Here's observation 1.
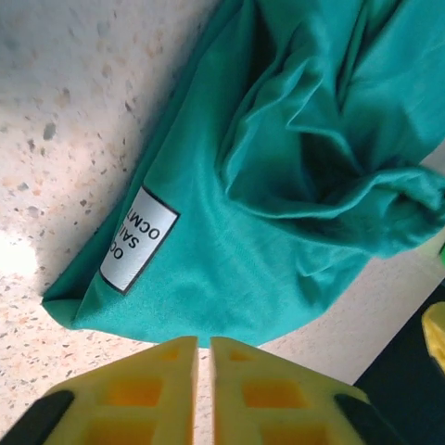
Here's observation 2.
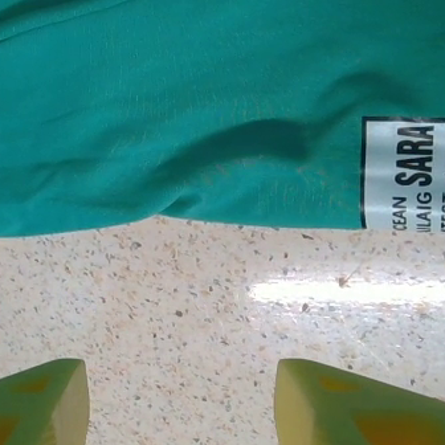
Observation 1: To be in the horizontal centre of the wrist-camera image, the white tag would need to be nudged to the right.
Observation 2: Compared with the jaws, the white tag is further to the right in the image.
